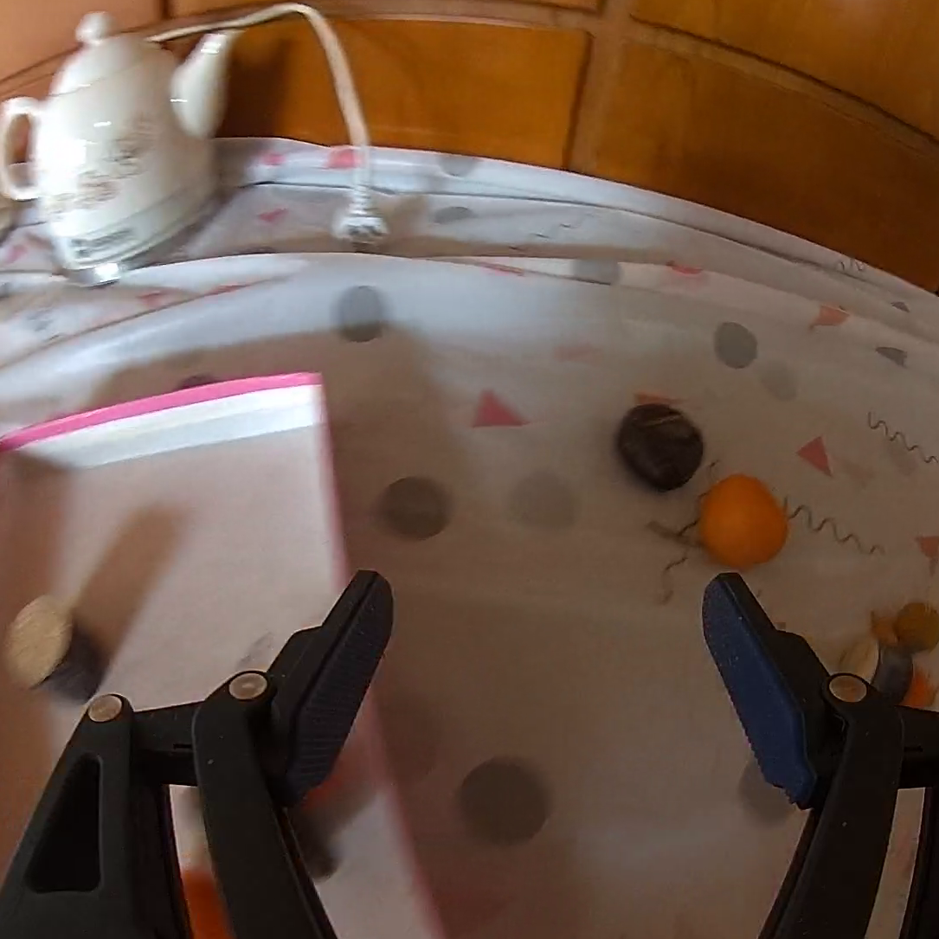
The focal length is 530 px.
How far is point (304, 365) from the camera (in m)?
0.243
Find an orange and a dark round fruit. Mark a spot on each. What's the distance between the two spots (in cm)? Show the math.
Orange: at (745, 526), depth ≈ 20.3 cm
Dark round fruit: at (659, 444), depth ≈ 23.2 cm
Difference in the image plane ≈ 4.5 cm
Depth difference = 23.2 - 20.3 = 2.9 cm
Total distance = √(difference in the image plane² + depth difference²) = √(4.5² + 2.9²) = 5.4 cm
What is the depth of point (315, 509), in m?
0.196
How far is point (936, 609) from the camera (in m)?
0.219
